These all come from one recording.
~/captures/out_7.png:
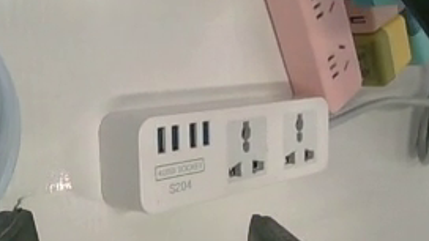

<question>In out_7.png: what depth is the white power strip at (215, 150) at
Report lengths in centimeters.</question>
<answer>32.7cm</answer>
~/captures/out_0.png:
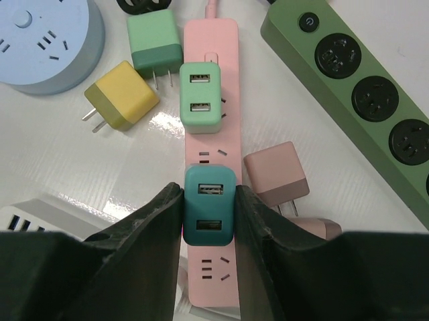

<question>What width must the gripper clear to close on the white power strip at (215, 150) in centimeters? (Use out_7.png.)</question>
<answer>4.6cm</answer>
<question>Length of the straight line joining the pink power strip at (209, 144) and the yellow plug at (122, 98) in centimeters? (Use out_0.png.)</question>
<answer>7.9cm</answer>
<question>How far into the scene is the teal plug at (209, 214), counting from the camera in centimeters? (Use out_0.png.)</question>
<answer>12.9cm</answer>
